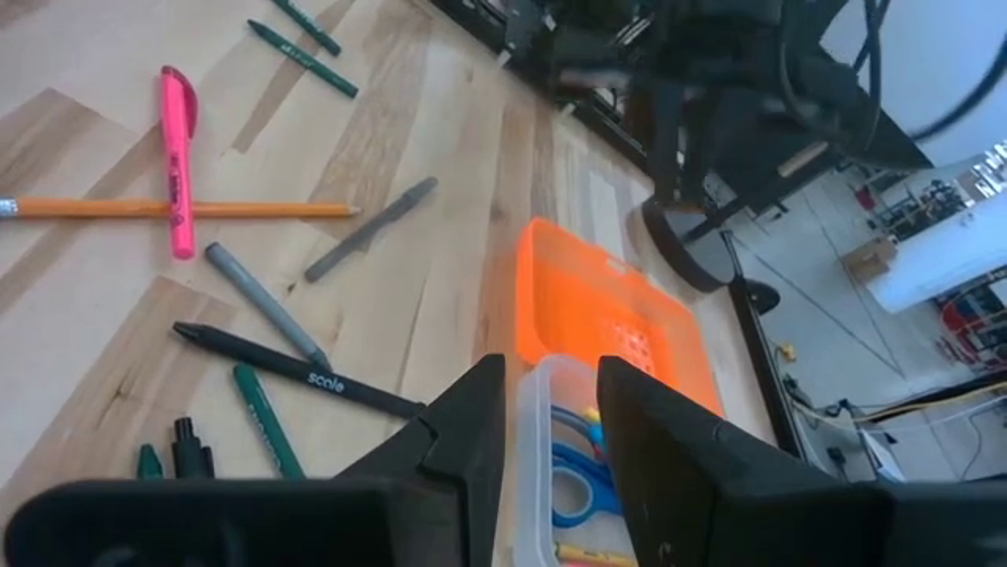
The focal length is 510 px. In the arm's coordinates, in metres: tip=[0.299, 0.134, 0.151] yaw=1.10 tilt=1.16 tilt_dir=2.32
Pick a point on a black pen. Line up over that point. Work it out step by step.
Black pen: pixel (208, 337)
Where the gripper would land: (275, 533)
Error right in the picture ≈ -0.054 m
Error up in the picture ≈ 0.075 m
Picture right, in the arm's axes = (cos(yaw), sin(yaw)) = (cos(1.10), sin(1.10)) = (0.454, 0.891)
Picture up, in the arm's axes = (-sin(yaw), cos(yaw)) = (-0.891, 0.454)
Move = error right × picture right + error up × picture up = -0.054 × (0.454, 0.891) + 0.075 × (-0.891, 0.454) = (-0.091, -0.014) m
Goal = tip + move = (0.299, 0.134) + (-0.091, -0.014) = (0.208, 0.120) m
Distance to move = √((-0.091)² + (-0.014)²) = 0.092 m
Lined up before the move (within 0.02 m)? 0.092 ≥ 0.02, so no
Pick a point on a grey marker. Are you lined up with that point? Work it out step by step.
Grey marker: pixel (397, 210)
Where the gripper would land: (275, 533)
Error right in the picture ≈ 0.025 m
Error up in the picture ≈ 0.219 m
Picture right, in the arm's axes = (cos(yaw), sin(yaw)) = (cos(1.10), sin(1.10)) = (0.454, 0.891)
Picture up, in the arm's axes = (-sin(yaw), cos(yaw)) = (-0.891, 0.454)
Move = error right × picture right + error up × picture up = 0.025 × (0.454, 0.891) + 0.219 × (-0.891, 0.454) = (-0.184, 0.122) m
Goal = tip + move = (0.299, 0.134) + (-0.184, 0.122) = (0.115, 0.256) m
Distance to move = √((-0.184)² + 0.122²) = 0.221 m
Lined up (within 0.02 m)? 0.221 ≥ 0.02, so no
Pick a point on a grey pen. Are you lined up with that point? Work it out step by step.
Grey pen: pixel (225, 262)
Where the gripper would land: (275, 533)
Error right in the picture ≈ -0.060 m
Error up in the picture ≈ 0.118 m
Picture right, in the arm's axes = (cos(yaw), sin(yaw)) = (cos(1.10), sin(1.10)) = (0.454, 0.891)
Picture up, in the arm's axes = (-sin(yaw), cos(yaw)) = (-0.891, 0.454)
Move = error right × picture right + error up × picture up = -0.060 × (0.454, 0.891) + 0.118 × (-0.891, 0.454) = (-0.132, 0.000) m
Goal = tip + move = (0.299, 0.134) + (-0.132, 0.000) = (0.167, 0.134) m
Distance to move = √((-0.132)² + 0.000²) = 0.132 m
Lined up (within 0.02 m)? 0.132 ≥ 0.02, so no
